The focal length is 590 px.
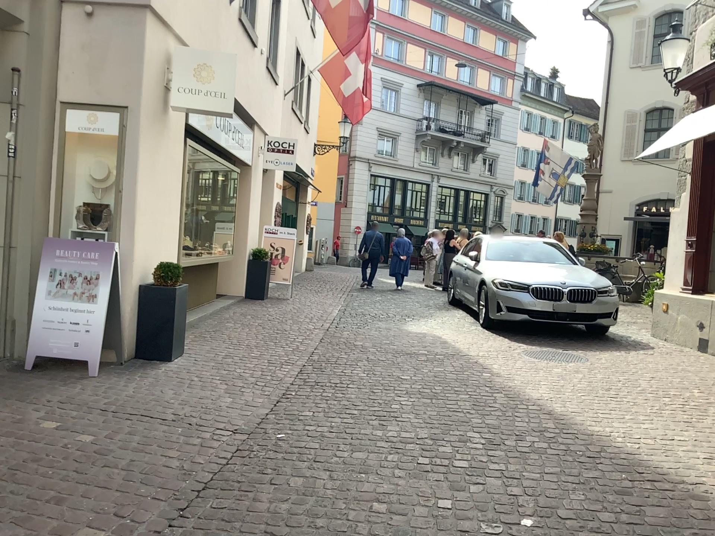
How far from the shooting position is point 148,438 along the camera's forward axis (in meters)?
3.70

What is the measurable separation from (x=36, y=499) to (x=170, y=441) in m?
0.94

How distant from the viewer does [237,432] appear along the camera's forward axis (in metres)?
3.93

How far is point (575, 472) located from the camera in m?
3.41

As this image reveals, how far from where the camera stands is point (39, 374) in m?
4.89

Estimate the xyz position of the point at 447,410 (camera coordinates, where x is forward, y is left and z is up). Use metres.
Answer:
(4.58, -0.73, -1.10)

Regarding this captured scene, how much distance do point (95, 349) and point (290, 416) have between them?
1.80 metres

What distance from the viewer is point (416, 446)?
3787 mm

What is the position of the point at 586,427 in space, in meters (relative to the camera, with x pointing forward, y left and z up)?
(4.21, -1.66, -1.13)

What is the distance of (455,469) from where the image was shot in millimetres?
3439

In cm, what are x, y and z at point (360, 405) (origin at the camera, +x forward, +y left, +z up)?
(467, -7, -107)

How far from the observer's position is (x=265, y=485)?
10.4 ft

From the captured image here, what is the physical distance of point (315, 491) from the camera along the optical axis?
311cm

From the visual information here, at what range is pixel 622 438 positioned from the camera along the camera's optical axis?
3986 mm
